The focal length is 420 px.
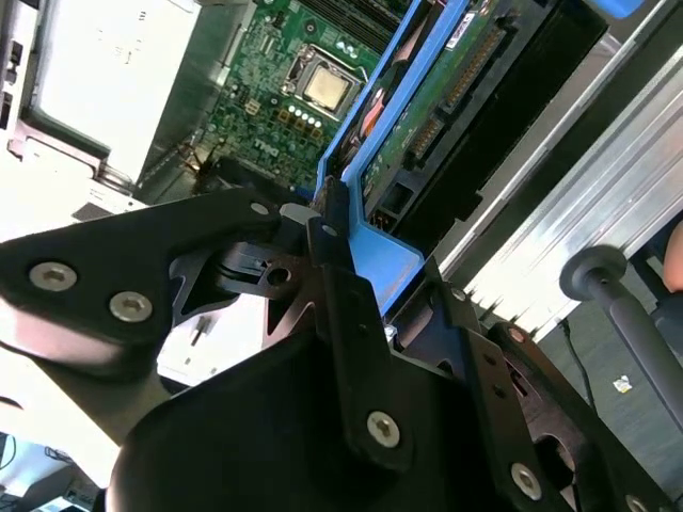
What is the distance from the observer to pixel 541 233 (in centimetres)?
50.9

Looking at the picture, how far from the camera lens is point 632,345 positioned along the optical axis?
47.1 cm

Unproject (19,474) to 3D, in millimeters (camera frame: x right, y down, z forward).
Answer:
(-1456, 1007, 1902)

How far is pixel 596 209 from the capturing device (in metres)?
0.493

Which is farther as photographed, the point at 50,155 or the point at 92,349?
the point at 50,155

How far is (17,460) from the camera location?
1.860m

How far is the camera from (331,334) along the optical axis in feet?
0.265

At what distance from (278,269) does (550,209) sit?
1.533ft

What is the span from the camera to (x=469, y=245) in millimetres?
322

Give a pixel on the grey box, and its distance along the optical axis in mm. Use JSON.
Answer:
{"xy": [97, 64], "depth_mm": 267}

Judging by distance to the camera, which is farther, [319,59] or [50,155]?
[319,59]

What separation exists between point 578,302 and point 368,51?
16.67 inches

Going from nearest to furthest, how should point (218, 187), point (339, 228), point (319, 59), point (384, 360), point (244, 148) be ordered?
point (384, 360), point (339, 228), point (218, 187), point (319, 59), point (244, 148)

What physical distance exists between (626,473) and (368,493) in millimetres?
62

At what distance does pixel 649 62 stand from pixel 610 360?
1.860 meters

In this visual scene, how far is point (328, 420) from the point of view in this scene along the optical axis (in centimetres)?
6.9

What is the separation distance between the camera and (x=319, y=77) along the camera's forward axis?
1.306 feet

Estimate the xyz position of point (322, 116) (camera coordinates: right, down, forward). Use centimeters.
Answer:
(-1.7, -13.5, 42.1)
